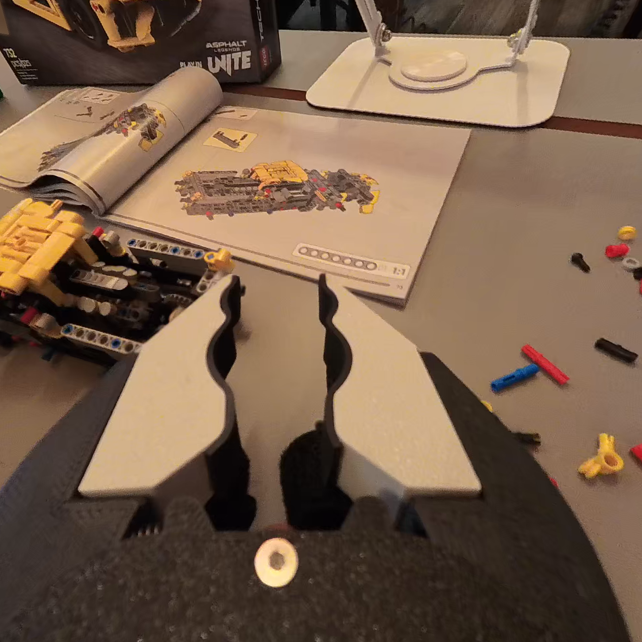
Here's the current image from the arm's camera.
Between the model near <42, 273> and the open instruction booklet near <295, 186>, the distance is 19.3 cm.
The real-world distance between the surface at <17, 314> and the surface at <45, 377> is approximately 4.3 cm.
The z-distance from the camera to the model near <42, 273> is 16.8 cm.
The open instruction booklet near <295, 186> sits 29.1 cm from the camera.
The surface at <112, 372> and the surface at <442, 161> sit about 29.1 cm from each other.
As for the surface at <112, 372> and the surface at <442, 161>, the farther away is the surface at <442, 161>.
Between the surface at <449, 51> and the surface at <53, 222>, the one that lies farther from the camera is the surface at <449, 51>.
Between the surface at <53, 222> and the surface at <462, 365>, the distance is 24.0 cm.
